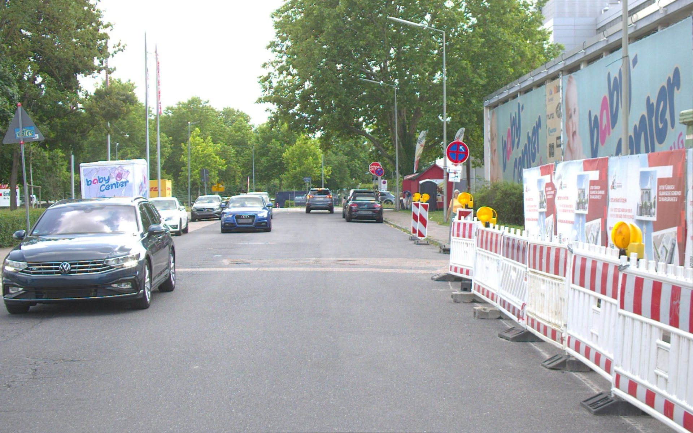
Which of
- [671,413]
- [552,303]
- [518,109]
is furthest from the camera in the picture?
[518,109]

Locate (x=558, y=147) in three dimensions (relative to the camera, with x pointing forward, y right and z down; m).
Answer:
(58.65, 10.15, -3.04)

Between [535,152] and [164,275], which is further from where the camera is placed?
[535,152]

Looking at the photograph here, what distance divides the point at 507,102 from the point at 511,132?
6.70 ft

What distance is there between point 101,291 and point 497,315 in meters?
5.02

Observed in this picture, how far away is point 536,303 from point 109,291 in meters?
5.69

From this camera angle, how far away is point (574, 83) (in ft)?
180

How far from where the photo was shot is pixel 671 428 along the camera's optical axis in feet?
25.2

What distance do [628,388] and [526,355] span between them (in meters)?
3.43

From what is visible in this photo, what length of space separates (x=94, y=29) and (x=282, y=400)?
5726cm

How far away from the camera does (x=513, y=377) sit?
10543 mm

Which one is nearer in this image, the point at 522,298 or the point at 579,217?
the point at 522,298

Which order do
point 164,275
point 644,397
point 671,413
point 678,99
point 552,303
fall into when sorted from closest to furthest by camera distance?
point 671,413 → point 644,397 → point 552,303 → point 164,275 → point 678,99

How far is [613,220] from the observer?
17.2m

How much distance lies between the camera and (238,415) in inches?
339

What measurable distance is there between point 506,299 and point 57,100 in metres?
64.0

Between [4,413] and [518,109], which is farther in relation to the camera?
[518,109]

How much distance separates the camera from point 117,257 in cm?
1555

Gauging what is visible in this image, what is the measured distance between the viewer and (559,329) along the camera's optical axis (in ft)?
37.8

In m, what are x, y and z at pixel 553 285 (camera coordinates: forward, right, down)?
(12.17, 2.06, 0.72)

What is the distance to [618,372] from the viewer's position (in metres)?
9.22

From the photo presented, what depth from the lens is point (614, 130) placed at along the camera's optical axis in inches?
1863

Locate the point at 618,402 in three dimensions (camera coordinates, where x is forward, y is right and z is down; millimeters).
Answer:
(8764, 1940, 1339)
